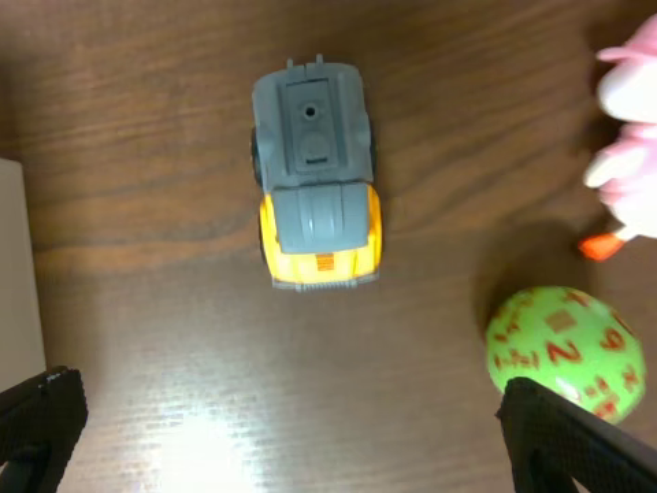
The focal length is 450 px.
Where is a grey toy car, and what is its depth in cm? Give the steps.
Position in the image: (312, 145)
Opposite edges: (305, 64), (325, 287)
Apparent span = √((325 − 305)² + (287 − 64)²) = 224 px
Actual span ≈ 10.0 cm
Distance = focal length × actual span / apparent span = 450 × 10.0 / 224 = 20.1 cm
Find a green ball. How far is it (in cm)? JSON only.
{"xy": [561, 341], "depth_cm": 18.9}
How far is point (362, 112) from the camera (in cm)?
19.0
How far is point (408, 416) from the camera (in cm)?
25.5
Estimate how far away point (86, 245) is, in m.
0.260
